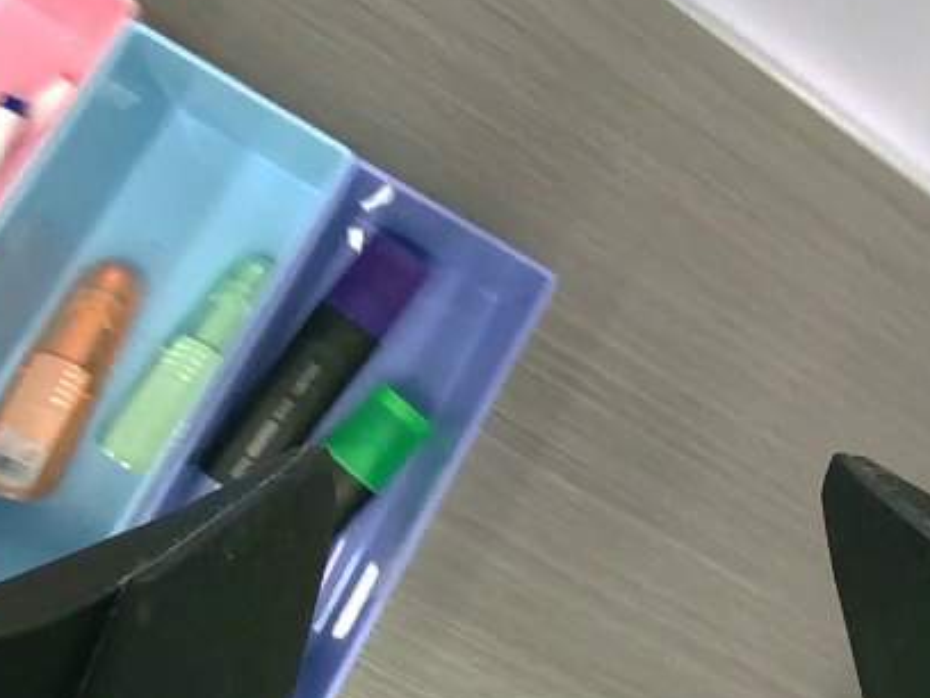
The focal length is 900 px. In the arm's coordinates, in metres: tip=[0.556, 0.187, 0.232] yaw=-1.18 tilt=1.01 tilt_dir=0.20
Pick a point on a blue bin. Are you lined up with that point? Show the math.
Blue bin: at (174, 172)
Spot straight below the gripper: (456, 466)
Error right in the image ≈ -0.098 m
Error up in the image ≈ 0.106 m
Image right, in the arm's axes = (cos(yaw), sin(yaw)) = (cos(-1.18), sin(-1.18)) = (0.381, -0.925)
Image up, in the arm's axes = (-sin(yaw), cos(yaw)) = (0.925, 0.381)
Move = error right × image right + error up × image up = -0.098 × (0.381, -0.925) + 0.106 × (0.925, 0.381) = (0.061, 0.131) m
Goal = tip + move = (0.556, 0.187) + (0.061, 0.131) = (0.617, 0.318) m
Length of the move = √(0.061² + 0.131²) = 0.145 m
Lined up (within 0.02 m)? 0.145 ≥ 0.02, so no
